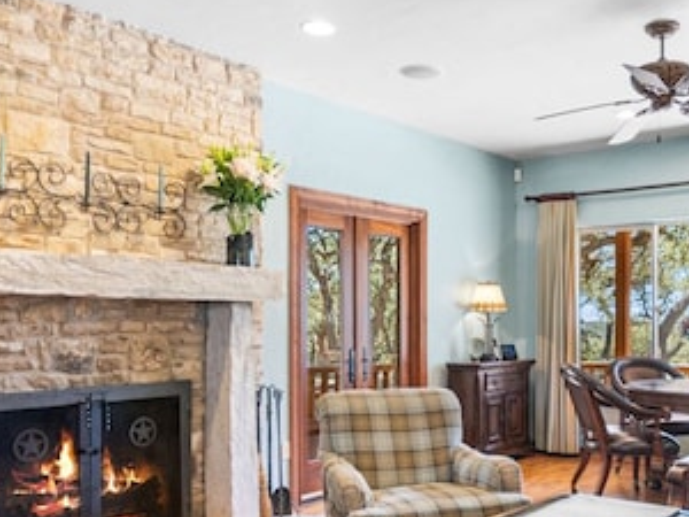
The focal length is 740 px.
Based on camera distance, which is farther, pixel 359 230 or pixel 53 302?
pixel 359 230

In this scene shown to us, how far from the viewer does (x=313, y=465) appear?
513cm

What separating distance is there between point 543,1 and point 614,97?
1.67 m

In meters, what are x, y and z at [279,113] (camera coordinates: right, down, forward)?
(-0.39, -0.92, 5.09)

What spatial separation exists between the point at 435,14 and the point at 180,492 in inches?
116

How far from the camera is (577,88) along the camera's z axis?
4.81 meters

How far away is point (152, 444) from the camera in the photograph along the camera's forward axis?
14.0ft

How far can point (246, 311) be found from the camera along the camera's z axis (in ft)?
14.6

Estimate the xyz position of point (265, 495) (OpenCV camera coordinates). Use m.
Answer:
(-0.46, 1.42, 4.43)

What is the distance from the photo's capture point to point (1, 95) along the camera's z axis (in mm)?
3856

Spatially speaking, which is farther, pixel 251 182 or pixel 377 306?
pixel 377 306

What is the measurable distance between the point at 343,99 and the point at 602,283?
3.01 meters

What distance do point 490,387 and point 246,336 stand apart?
258 centimetres

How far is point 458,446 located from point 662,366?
2.62 meters

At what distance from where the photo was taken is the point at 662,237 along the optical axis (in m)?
6.26

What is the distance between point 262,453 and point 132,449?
0.81m

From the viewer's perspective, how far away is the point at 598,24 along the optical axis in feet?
12.4

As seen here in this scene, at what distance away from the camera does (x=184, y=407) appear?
436 cm

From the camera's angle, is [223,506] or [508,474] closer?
[508,474]

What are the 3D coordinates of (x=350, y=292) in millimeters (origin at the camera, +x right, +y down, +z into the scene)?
(67, 268, 5576)

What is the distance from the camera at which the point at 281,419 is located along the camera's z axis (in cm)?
491

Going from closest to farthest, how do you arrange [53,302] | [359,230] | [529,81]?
1. [53,302]
2. [529,81]
3. [359,230]

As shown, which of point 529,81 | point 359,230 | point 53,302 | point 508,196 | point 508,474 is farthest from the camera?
point 508,196
